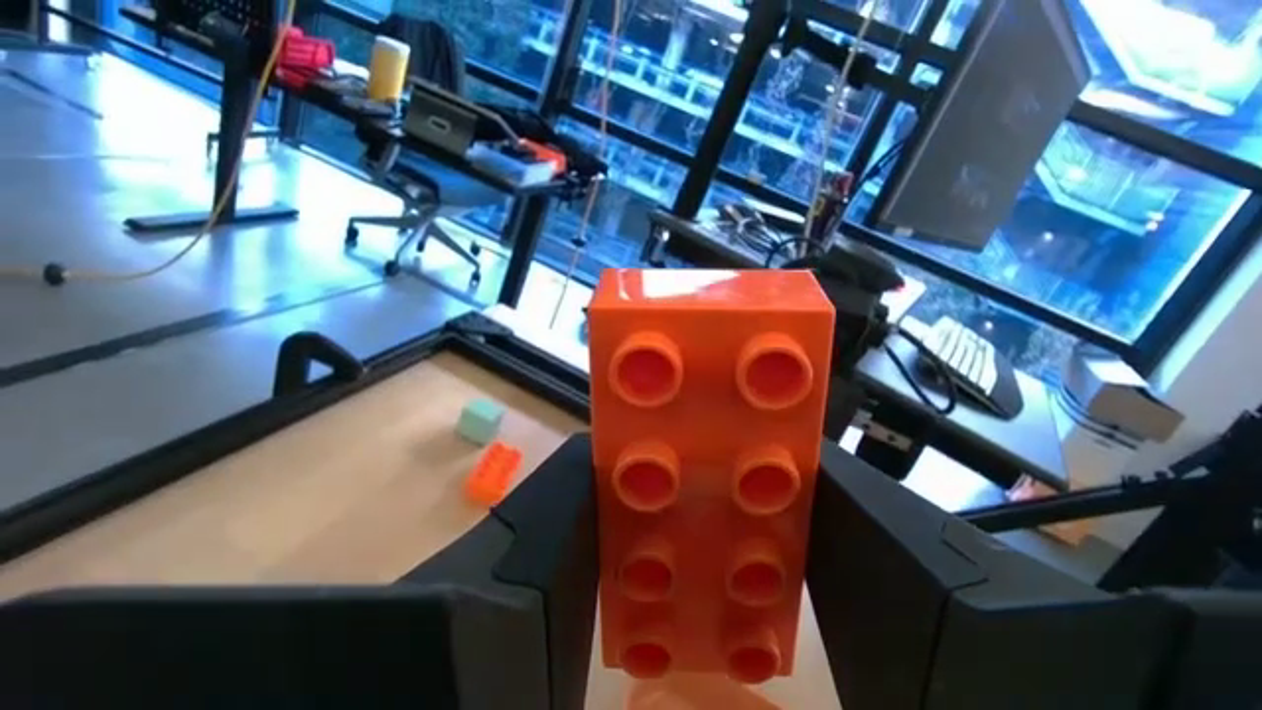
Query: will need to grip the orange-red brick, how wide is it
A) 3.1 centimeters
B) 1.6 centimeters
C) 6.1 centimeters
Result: A
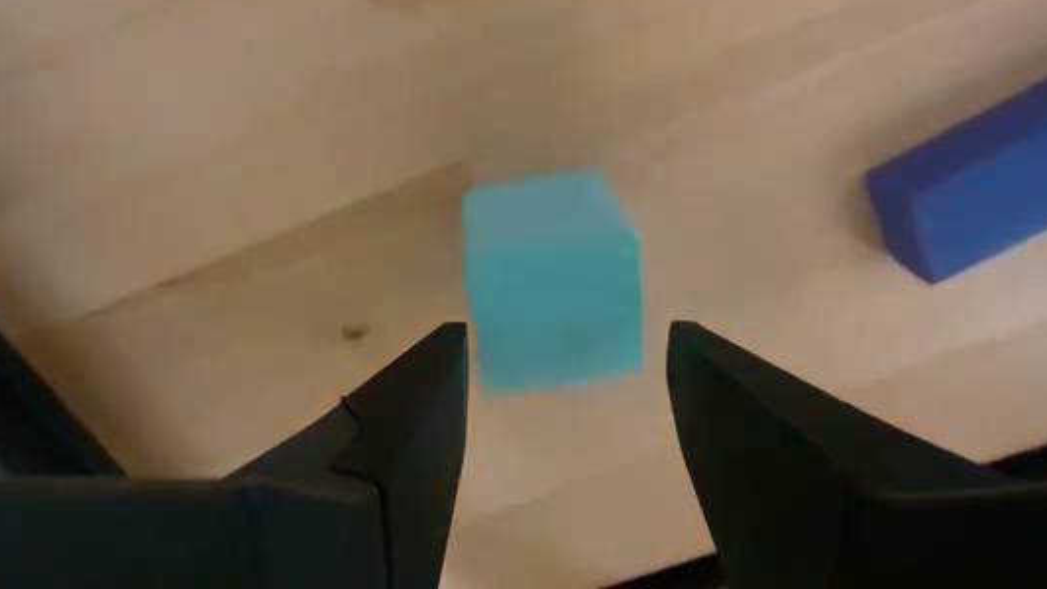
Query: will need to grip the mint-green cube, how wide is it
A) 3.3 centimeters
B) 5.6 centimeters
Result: A
